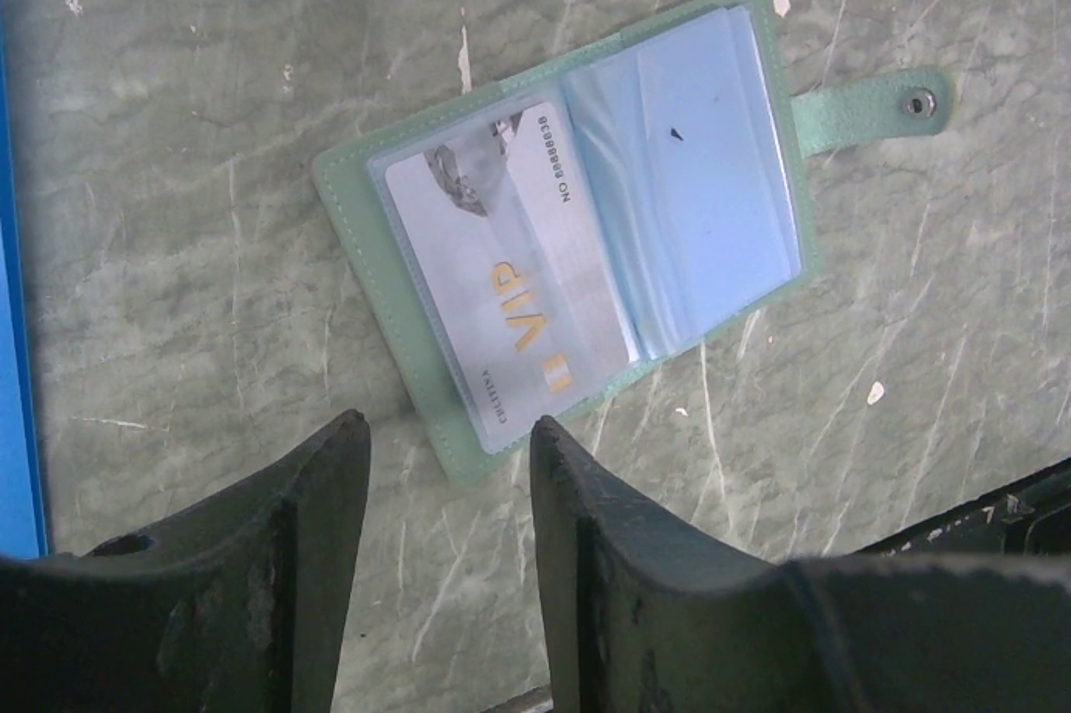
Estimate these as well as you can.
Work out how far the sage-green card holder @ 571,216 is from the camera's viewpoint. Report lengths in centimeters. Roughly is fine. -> 20 cm
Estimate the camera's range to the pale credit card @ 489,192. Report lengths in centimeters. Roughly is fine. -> 19 cm
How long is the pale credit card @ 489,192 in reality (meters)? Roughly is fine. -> 0.09 m
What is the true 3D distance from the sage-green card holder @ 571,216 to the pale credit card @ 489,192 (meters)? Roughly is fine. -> 0.03 m
